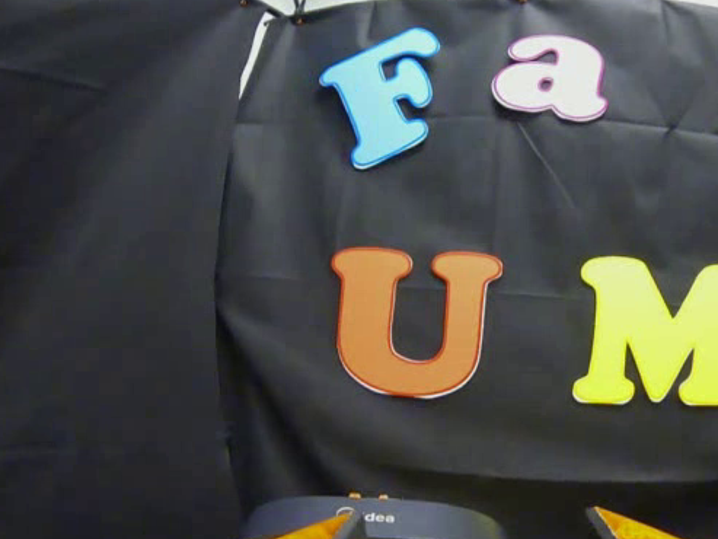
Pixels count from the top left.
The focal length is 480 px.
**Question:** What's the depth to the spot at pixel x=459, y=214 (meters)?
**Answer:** 0.841 meters

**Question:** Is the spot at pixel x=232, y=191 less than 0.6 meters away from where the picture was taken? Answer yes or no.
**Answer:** no

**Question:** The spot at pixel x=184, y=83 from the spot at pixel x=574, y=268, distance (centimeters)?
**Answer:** 88.2 centimeters

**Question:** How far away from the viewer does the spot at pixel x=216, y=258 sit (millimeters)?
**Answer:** 953 millimeters

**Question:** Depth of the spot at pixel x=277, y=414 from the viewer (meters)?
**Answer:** 0.903 meters

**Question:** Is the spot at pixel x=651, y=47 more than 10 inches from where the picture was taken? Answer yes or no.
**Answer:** yes

